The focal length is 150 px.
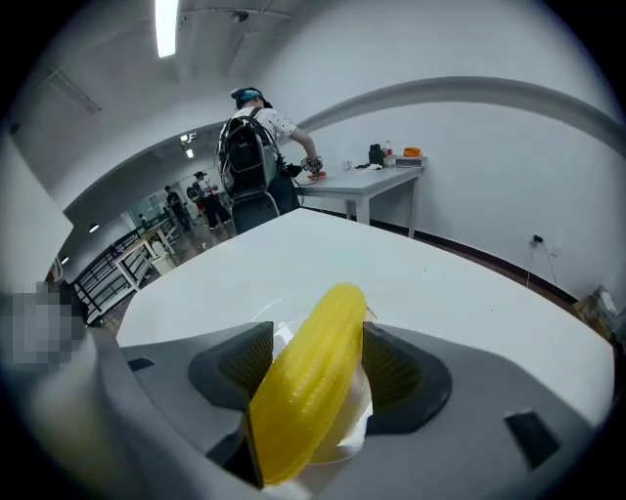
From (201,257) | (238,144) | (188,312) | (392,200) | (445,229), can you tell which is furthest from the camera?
(392,200)

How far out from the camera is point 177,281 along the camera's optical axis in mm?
267

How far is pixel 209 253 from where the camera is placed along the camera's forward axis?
35.1 cm

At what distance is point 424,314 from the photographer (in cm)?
12.5

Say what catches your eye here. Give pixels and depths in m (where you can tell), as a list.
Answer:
- corn cob (308, 392)
- plate (265, 312): 0.173 m

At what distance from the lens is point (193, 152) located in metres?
3.995

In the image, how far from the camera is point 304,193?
0.999 meters

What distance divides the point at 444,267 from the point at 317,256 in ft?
0.644

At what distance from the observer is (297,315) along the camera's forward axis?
6.25 inches

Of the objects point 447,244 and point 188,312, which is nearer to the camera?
point 188,312

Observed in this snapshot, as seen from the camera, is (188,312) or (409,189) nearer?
(188,312)

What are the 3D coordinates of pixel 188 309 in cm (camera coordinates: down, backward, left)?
(9.9, -19.5, 21.1)

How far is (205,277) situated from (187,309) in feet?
0.263

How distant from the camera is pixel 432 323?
0.114 metres

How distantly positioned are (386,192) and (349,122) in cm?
90.1

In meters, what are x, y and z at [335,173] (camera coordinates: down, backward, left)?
(-0.717, -1.273, -0.205)

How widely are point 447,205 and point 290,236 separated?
1.515 meters

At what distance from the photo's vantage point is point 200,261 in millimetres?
327
